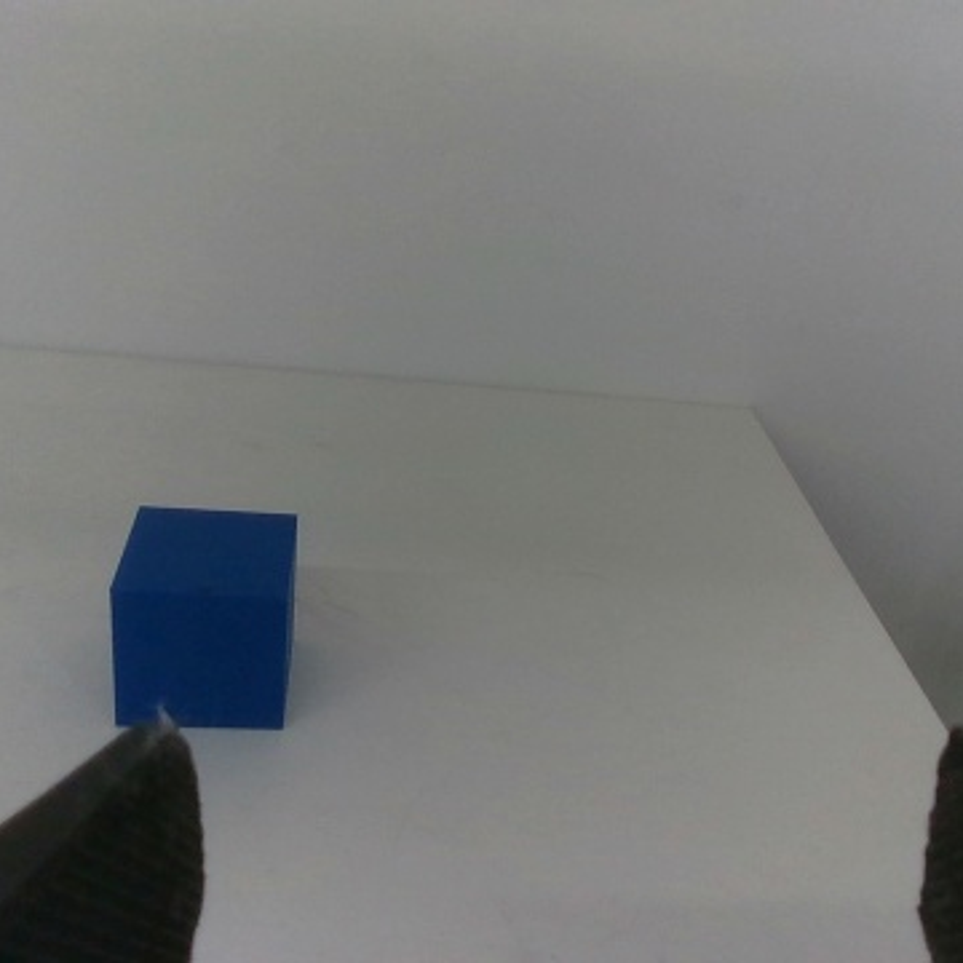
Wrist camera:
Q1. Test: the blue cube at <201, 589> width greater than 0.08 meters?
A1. no

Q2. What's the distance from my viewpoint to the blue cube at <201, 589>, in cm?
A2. About 36.2 centimeters from the camera.

